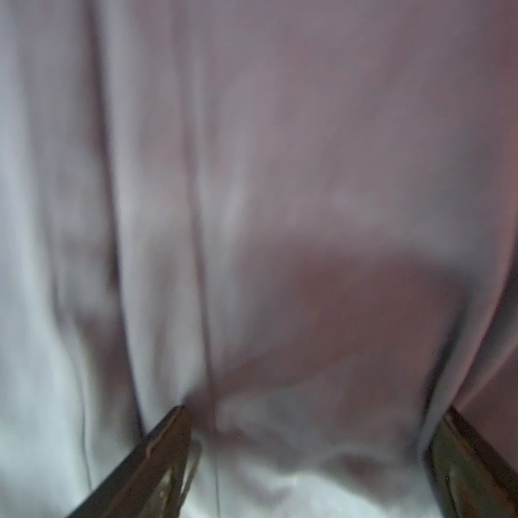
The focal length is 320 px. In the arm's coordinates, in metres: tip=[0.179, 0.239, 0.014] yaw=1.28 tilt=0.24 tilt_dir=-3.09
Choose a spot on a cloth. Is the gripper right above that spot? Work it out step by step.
Cloth: at (284, 198)
Where the gripper would land: (301, 426)
Error right in the image ≈ -0.004 m
Error up in the image ≈ 0.062 m
Image right, in the arm's axes = (cos(yaw), sin(yaw)) = (cos(1.28), sin(1.28)) = (0.287, 0.958)
Image up, in the arm's axes = (-sin(yaw), cos(yaw)) = (-0.958, 0.287)
Move = error right × image right + error up × image up = -0.004 × (0.287, 0.958) + 0.062 × (-0.958, 0.287) = (-0.061, 0.014) m
New position = tip + move = (0.179, 0.239) + (-0.061, 0.014) = (0.118, 0.253) m
Distance to move = √((-0.061)² + 0.014²) = 0.063 m
Lined up (within 0.02 m)? 0.063 ≥ 0.02, so no
